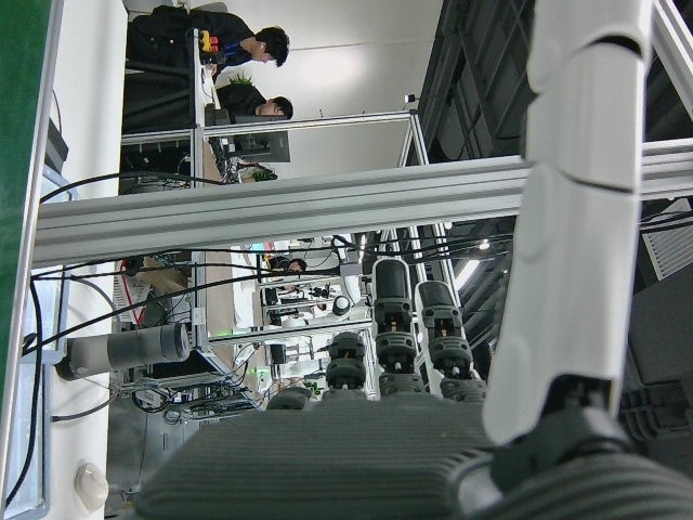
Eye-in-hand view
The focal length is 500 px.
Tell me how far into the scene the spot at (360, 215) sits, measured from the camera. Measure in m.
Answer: It's 0.523 m away.
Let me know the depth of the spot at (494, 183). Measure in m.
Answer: The spot at (494, 183) sits about 0.540 m away.
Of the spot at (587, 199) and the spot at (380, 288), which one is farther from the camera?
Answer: The spot at (380, 288) is the more distant one.
